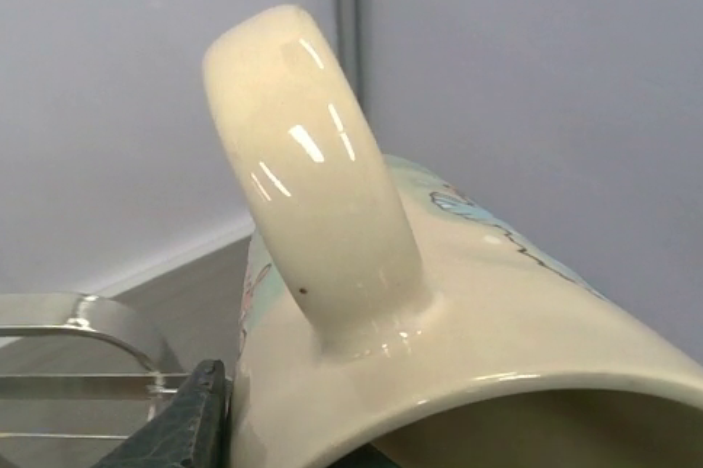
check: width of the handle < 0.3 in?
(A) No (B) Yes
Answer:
(A) No
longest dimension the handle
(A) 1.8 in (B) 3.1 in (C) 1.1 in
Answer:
(A) 1.8 in
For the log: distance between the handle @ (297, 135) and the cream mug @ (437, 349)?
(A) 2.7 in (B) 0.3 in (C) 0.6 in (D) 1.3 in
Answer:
(D) 1.3 in
